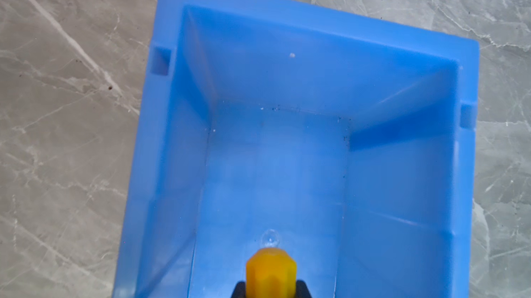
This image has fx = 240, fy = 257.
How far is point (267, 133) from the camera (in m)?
0.21
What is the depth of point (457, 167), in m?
0.12
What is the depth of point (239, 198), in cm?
20.5
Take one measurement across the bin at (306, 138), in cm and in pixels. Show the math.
Actual size ≈ 15.4 cm
Opposite edges: (131, 173), (470, 225)
Size in pixels = √((470 − 131)² + (225 − 173)²) = 343 px
